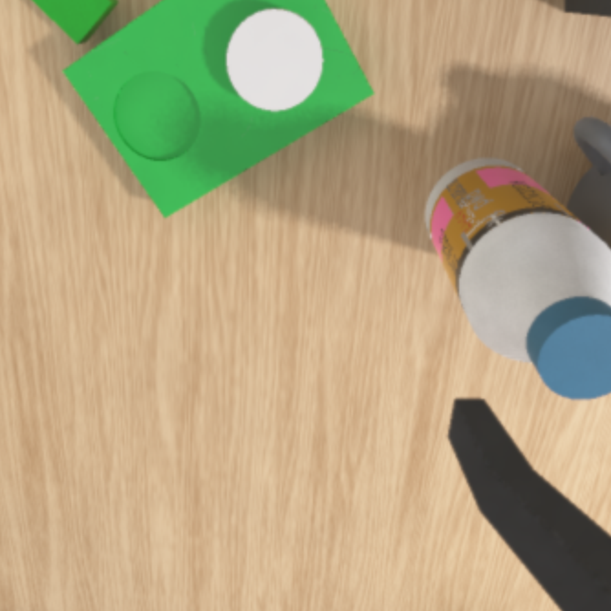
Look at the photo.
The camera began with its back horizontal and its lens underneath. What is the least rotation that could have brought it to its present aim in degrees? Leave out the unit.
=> 26
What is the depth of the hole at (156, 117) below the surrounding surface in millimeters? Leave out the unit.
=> 4
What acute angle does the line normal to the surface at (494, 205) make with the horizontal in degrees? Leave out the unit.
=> 0
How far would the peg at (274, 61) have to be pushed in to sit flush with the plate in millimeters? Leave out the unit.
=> 11
